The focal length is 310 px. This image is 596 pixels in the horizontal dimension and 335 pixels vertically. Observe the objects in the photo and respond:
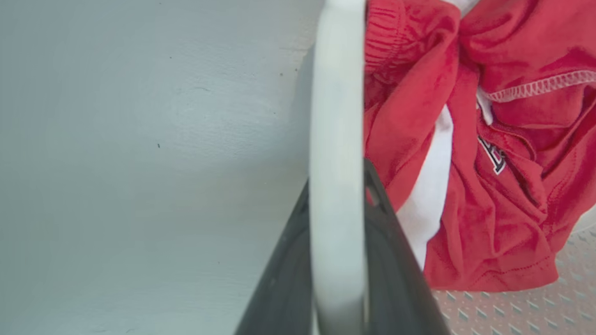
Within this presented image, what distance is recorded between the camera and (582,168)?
16.3 cm

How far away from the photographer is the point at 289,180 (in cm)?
23.3

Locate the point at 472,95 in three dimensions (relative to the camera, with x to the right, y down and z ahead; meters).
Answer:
(0.087, -0.036, 0.146)

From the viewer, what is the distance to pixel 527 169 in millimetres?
155

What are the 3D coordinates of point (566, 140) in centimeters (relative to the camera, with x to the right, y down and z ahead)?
(14.8, -1.5, 15.2)

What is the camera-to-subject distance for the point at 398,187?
0.139m

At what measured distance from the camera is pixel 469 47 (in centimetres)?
13.2

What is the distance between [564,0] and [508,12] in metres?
0.024

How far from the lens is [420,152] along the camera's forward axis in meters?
0.137

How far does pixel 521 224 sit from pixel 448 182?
0.059 m

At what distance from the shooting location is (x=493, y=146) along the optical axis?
0.523ft

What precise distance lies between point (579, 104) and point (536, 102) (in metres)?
0.018

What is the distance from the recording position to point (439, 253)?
0.172 metres

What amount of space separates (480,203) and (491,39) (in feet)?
0.286

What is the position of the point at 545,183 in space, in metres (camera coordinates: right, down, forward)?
(0.142, 0.010, 0.161)

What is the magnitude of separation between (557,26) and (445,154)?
2.82 inches

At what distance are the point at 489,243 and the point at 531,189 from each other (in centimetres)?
3.8

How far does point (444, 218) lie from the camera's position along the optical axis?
0.525 ft
